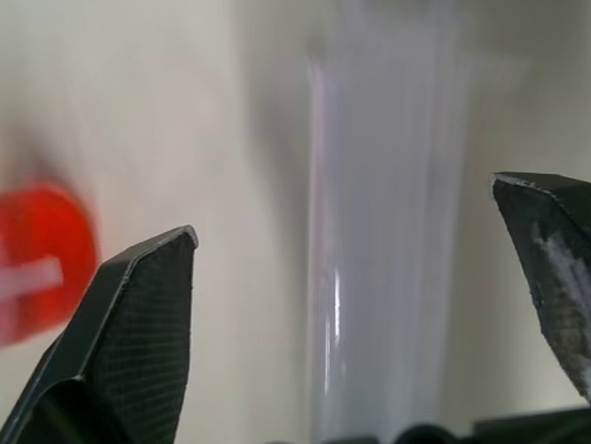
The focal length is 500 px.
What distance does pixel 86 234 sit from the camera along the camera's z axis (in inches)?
8.73

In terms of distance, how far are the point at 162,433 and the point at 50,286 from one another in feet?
0.521

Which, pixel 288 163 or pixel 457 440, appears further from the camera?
pixel 288 163

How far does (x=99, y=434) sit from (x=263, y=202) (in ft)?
0.362

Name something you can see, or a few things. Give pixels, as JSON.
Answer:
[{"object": "clear syringe", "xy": [384, 261]}]

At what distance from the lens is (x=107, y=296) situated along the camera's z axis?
2.85 inches

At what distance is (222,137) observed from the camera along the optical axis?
175mm

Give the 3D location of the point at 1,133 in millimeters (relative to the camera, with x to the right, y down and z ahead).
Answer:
(-145, -43, 243)

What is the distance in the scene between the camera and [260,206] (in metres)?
0.169

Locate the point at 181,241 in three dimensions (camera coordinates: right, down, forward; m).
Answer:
(-0.022, 0.004, 0.097)

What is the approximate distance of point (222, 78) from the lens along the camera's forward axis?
172 mm

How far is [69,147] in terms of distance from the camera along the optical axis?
0.725 ft

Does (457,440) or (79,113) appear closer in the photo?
(457,440)

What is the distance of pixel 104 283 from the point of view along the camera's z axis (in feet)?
0.245

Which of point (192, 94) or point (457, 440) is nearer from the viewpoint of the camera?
point (457, 440)

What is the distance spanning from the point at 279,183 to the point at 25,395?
11.1 cm

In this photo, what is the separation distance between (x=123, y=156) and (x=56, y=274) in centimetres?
5.8

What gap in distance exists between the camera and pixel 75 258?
8.56 inches
